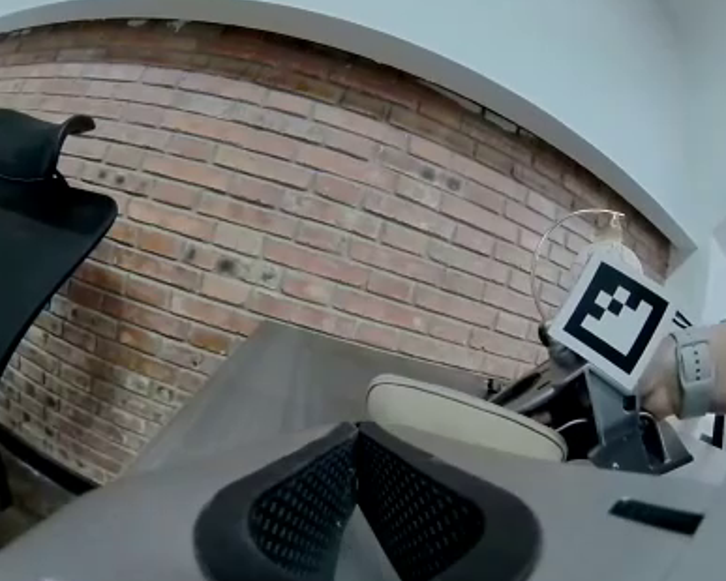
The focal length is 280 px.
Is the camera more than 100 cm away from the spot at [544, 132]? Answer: no
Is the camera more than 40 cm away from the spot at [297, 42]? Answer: yes
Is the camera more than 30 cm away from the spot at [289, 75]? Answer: yes
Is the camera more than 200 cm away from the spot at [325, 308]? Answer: no
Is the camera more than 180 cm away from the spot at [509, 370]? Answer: no
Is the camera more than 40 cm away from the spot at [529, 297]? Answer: yes
